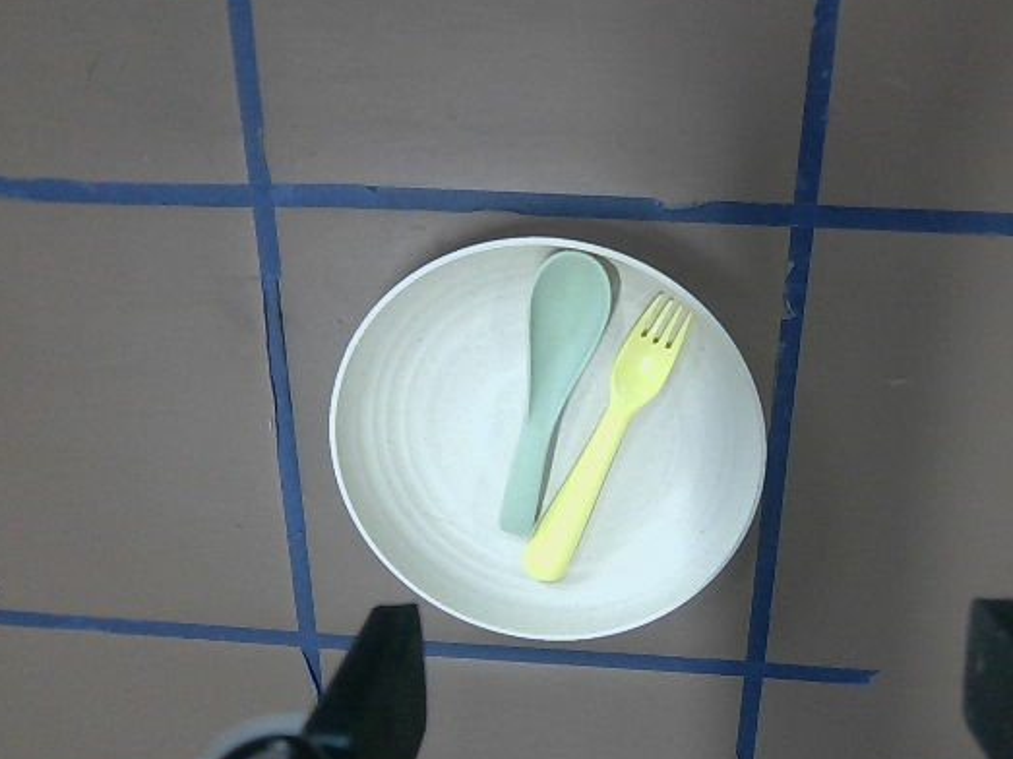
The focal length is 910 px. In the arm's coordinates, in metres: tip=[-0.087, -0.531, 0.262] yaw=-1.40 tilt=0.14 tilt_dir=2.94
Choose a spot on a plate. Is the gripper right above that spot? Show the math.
Plate: at (429, 446)
Where the gripper would land: (694, 311)
Gap right in the image ~ -0.127 m
Gap up in the image ~ -0.071 m
Image right, in the arm's axes = (cos(yaw), sin(yaw)) = (cos(-1.40), sin(-1.40)) = (0.170, -0.985)
Image up, in the arm's axes = (-sin(yaw), cos(yaw)) = (0.985, 0.170)
Move = gap right * image right + gap up * image up = -0.127 * (0.170, -0.985) + (-0.071) * (0.985, 0.170) = (-0.092, 0.113) m
New position = tip + move = (-0.087, -0.531) + (-0.092, 0.113) = (-0.179, -0.418) m
Distance to move = sqrt((-0.092)**2 + 0.113**2) = 0.146 m
Lined up (within 0.02 m)? 0.146 >= 0.02, so no
